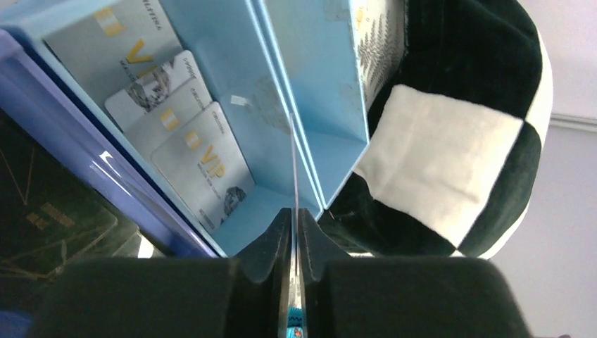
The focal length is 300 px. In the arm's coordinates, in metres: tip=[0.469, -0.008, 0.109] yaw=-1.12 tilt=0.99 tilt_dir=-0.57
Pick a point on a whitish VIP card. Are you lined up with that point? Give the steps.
Whitish VIP card: pixel (198, 160)
Spot straight below the gripper: (196, 169)
Error right in the image: about 0.002 m
Error up in the image: about 0.006 m
Image right, in the arm's axes = (cos(yaw), sin(yaw)) = (cos(-1.12), sin(-1.12)) = (0.436, -0.900)
Image up, in the arm's axes = (-sin(yaw), cos(yaw)) = (0.900, 0.436)
Move = error right * image right + error up * image up = 0.002 * (0.436, -0.900) + 0.006 * (0.900, 0.436) = (0.006, 0.001) m
Target = tip + move = (0.469, -0.008) + (0.006, 0.001) = (0.475, -0.007) m
Distance to move = sqrt(0.006^2 + 0.001^2) = 0.006 m
Lined up (within 0.02 m)? 0.006 < 0.02, so yes
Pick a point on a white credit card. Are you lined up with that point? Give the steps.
White credit card: pixel (110, 47)
Spot straight below the gripper: (196, 169)
Error right in the image: about -0.033 m
Error up in the image: about 0.074 m
Image right, in the arm's axes = (cos(yaw), sin(yaw)) = (cos(-1.12), sin(-1.12)) = (0.436, -0.900)
Image up, in the arm's axes = (-sin(yaw), cos(yaw)) = (0.900, 0.436)
Move = error right * image right + error up * image up = -0.033 * (0.436, -0.900) + 0.074 * (0.900, 0.436) = (0.052, 0.062) m
Target = tip + move = (0.469, -0.008) + (0.052, 0.062) = (0.521, 0.054) m
Distance to move = sqrt(0.052^2 + 0.062^2) = 0.081 m
Lined up (within 0.02 m)? 0.081 >= 0.02, so no
